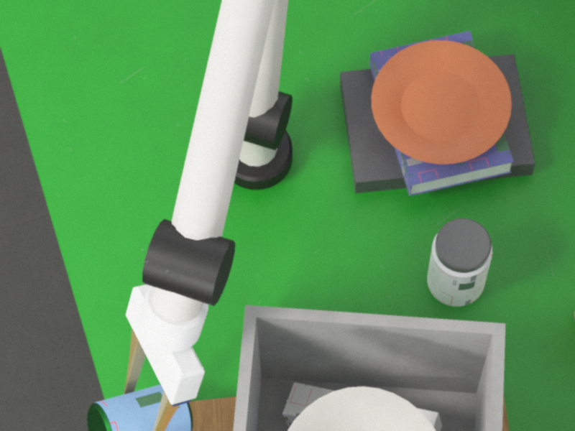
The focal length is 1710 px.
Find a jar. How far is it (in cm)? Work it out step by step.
Location: (459, 262)
Endpoints: (430, 256), (488, 268)
Apparent size = sqrt((488 - 430)**2 + (268 - 256)**2) = 59 px
Actual size ~ 7.3 cm
Distance = focal length * actual size / apparent size = 1710 * 7.3 / 59 = 211.6 cm
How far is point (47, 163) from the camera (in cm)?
229.7
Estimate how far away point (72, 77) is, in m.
2.35
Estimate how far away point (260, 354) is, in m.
2.08
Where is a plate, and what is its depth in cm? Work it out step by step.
Location: (441, 102)
Endpoints: (371, 102), (510, 102)
Apparent size = 510 - 371 = 139 px
Actual size ~ 18.1 cm
Distance = focal length * actual size / apparent size = 1710 * 18.1 / 139 = 222.7 cm
